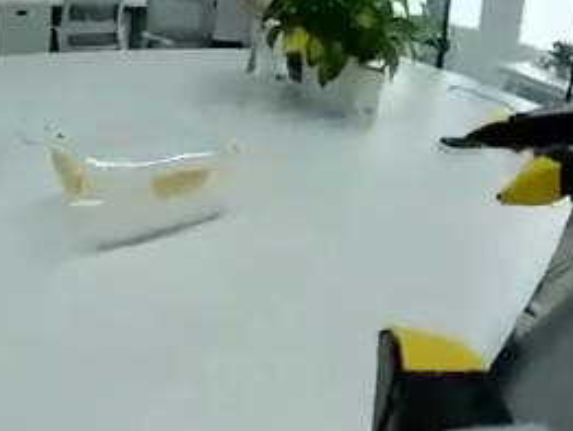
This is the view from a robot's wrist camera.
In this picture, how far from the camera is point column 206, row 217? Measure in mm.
Estimated at 494 millimetres.

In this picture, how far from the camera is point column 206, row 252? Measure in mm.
Estimated at 440 millimetres.

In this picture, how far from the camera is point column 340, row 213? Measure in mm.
Estimated at 571 millimetres.

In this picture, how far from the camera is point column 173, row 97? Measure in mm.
Estimated at 875 millimetres.

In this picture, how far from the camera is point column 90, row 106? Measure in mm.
Estimated at 737 millimetres.

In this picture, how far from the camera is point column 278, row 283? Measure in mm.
Estimated at 423 millimetres.

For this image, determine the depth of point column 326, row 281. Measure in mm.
Estimated at 443 millimetres.

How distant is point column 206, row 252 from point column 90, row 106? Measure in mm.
Roughly 458 millimetres.

